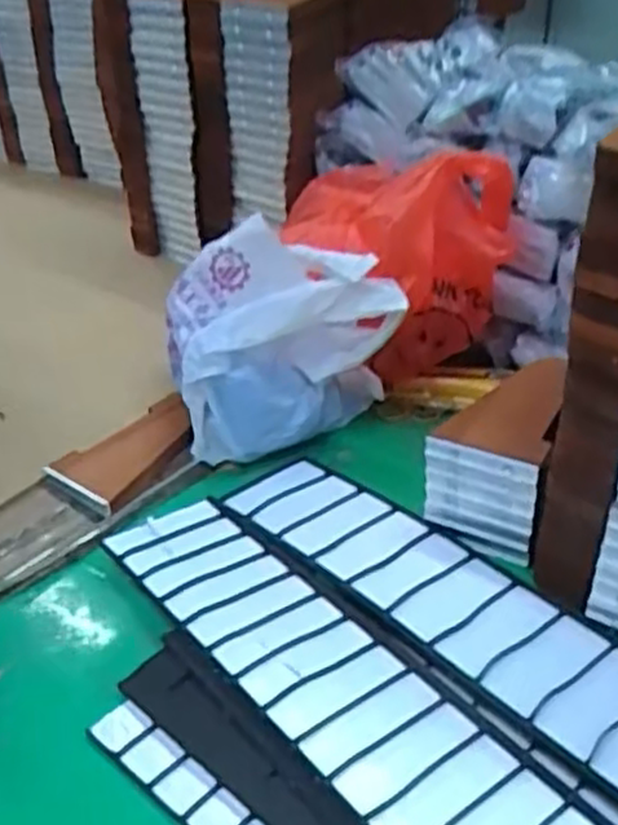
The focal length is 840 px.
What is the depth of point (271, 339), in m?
0.659
